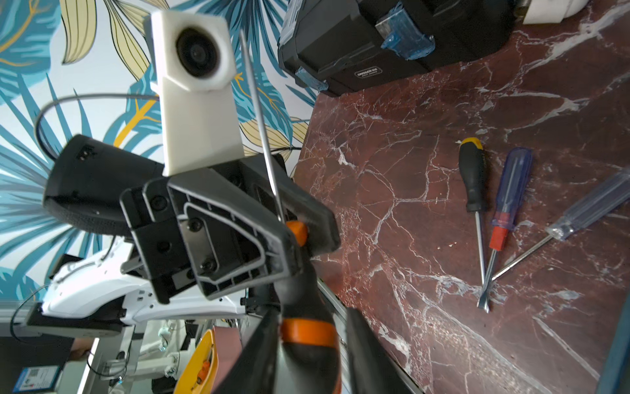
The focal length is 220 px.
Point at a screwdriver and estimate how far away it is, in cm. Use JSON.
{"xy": [515, 177], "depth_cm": 23.2}
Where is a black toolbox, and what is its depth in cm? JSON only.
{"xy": [331, 45], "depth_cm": 36.9}
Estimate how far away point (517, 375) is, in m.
0.21
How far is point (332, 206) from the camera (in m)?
0.51
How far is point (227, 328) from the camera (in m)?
0.76
